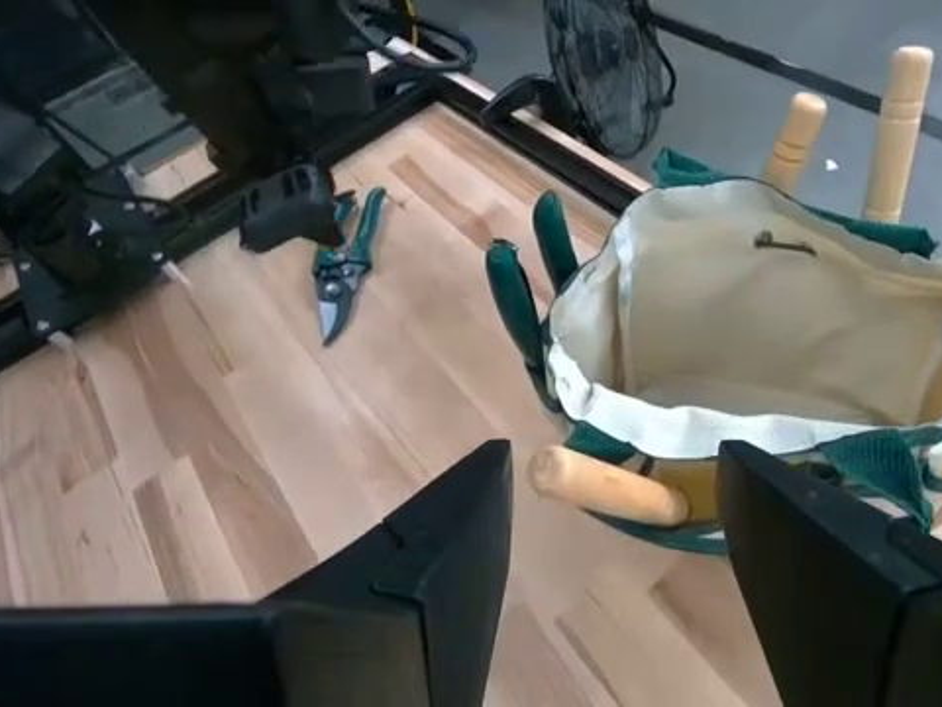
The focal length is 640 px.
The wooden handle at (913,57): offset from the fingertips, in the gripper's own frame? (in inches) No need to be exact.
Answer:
5 inches to the right, 3 inches up, 7 inches forward
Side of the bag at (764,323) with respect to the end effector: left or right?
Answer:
right
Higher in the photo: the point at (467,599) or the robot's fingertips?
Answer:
the robot's fingertips
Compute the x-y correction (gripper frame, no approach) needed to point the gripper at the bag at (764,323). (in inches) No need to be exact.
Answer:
4 inches to the right, 2 inches down
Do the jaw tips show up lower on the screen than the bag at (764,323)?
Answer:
yes
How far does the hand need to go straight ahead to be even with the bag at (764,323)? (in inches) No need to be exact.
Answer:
approx. 9 inches
